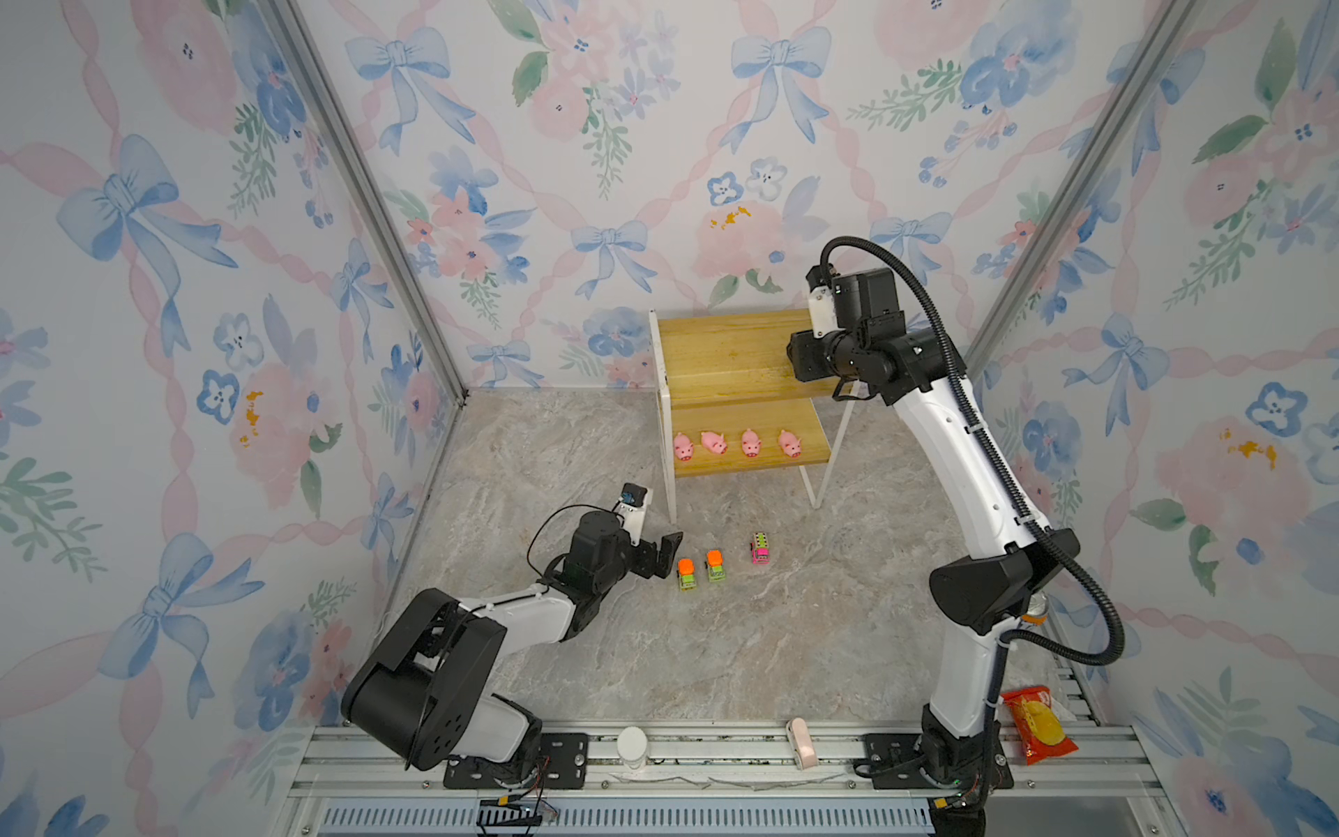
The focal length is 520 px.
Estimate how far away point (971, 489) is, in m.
0.504
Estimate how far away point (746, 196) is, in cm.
91.2
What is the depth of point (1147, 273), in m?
0.774
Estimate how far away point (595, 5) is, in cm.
71.7
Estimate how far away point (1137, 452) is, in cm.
77.3
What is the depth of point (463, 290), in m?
1.052
